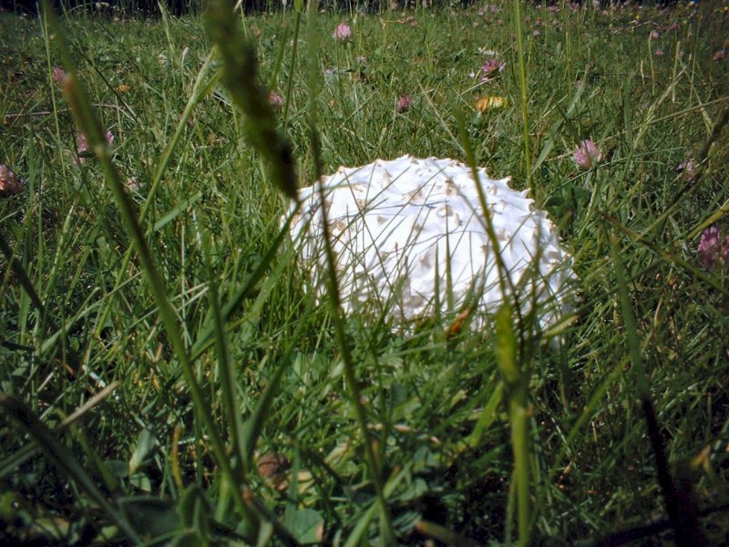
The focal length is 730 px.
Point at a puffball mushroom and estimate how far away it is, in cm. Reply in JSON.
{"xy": [430, 241], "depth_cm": 39.5}
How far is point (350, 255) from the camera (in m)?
0.392
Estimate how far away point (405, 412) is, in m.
0.287
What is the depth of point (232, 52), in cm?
17.8
